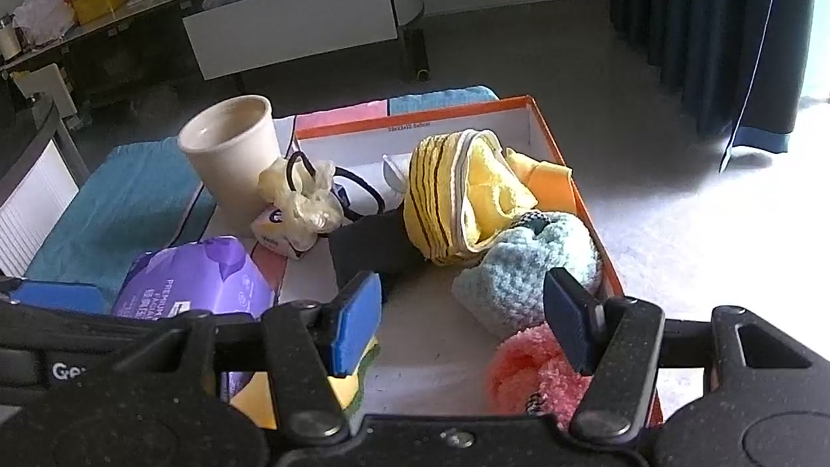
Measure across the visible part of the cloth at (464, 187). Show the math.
True size ≈ 7.7 cm
Edges: (405, 226), (505, 162)
Size in the image = √((505 - 405)² + (226 - 162)²) = 119 px
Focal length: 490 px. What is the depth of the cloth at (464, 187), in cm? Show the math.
Depth = focal length × true size / size in the image = 490 × 7.7 / 119 = 31.7 cm
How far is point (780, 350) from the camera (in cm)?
7.0
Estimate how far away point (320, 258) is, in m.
0.352
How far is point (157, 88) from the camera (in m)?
1.442
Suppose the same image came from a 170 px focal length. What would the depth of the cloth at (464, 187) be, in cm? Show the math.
Depth = focal length × true size / size in the image = 170 × 7.7 / 119 = 11.0 cm
